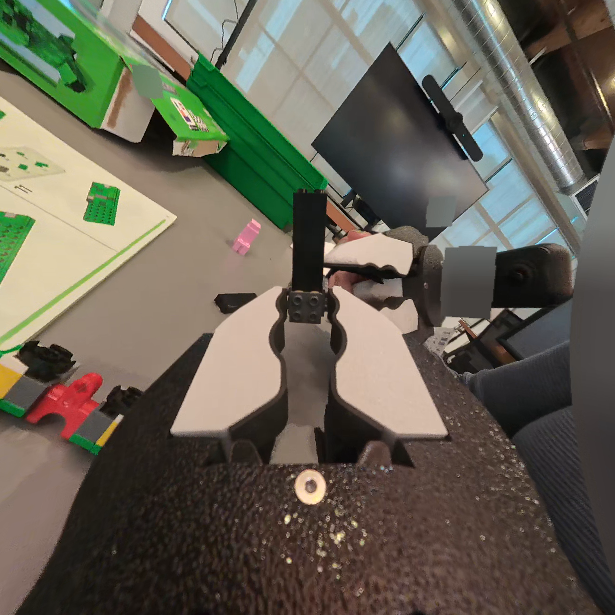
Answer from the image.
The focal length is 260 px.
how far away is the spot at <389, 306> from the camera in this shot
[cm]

19.1 cm

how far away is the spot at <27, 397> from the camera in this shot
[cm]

8.8 cm

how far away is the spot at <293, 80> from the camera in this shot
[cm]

333.4 cm

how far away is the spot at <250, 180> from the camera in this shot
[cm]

48.7 cm

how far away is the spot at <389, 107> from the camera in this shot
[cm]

232.8 cm

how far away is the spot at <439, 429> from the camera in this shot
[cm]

6.4 cm

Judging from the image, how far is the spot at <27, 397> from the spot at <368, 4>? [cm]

466.2 cm

